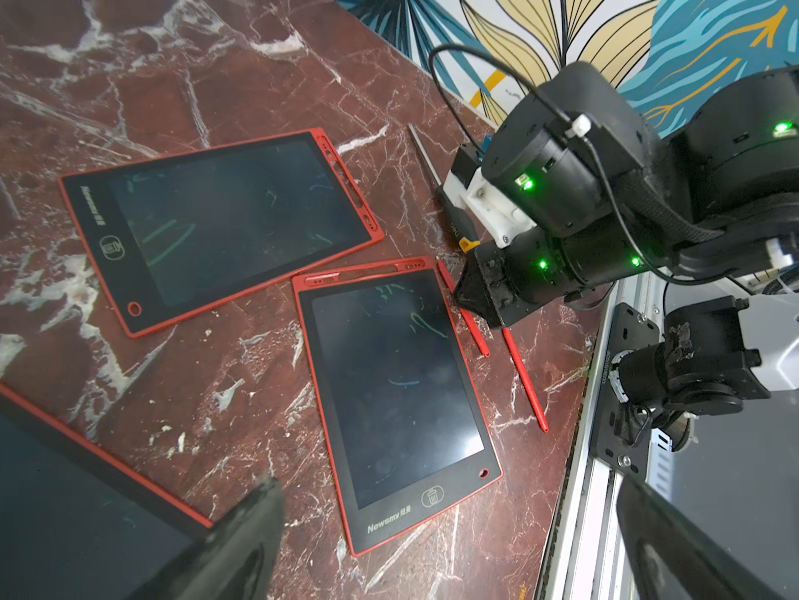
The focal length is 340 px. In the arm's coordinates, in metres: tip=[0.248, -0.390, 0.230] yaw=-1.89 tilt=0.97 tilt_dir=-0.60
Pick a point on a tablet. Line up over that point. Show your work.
Tablet: pixel (196, 226)
Going straight down, the gripper lands at: (352, 476)
Offset right in the picture ≈ -0.157 m
Offset up in the picture ≈ 0.187 m
Picture right, in the arm's axes = (cos(yaw), sin(yaw)) = (cos(-1.89), sin(-1.89)) = (-0.314, -0.949)
Picture up, in the arm's axes = (-sin(yaw), cos(yaw)) = (0.949, -0.314)
Move = offset right × picture right + offset up × picture up = -0.157 × (-0.314, -0.949) + 0.187 × (0.949, -0.314) = (0.227, 0.090) m
Goal = tip + move = (0.248, -0.390) + (0.227, 0.090) = (0.475, -0.300) m
Length of the move = √(0.227² + 0.090²) = 0.244 m
Already lined up (within 0.02 m)? 0.244 ≥ 0.02, so no
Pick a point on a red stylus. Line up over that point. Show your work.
Red stylus: pixel (509, 338)
Going straight down, the gripper lands at: (352, 476)
Offset right in the picture ≈ 0.156 m
Offset up in the picture ≈ 0.128 m
Picture right, in the arm's axes = (cos(yaw), sin(yaw)) = (cos(-1.89), sin(-1.89)) = (-0.314, -0.949)
Picture up, in the arm's axes = (-sin(yaw), cos(yaw)) = (0.949, -0.314)
Move = offset right × picture right + offset up × picture up = 0.156 × (-0.314, -0.949) + 0.128 × (0.949, -0.314) = (0.072, -0.188) m
Goal = tip + move = (0.248, -0.390) + (0.072, -0.188) = (0.320, -0.578) m
Length of the move = √(0.072² + (-0.188)²) = 0.201 m
Already lined up (within 0.02 m)? 0.201 ≥ 0.02, so no
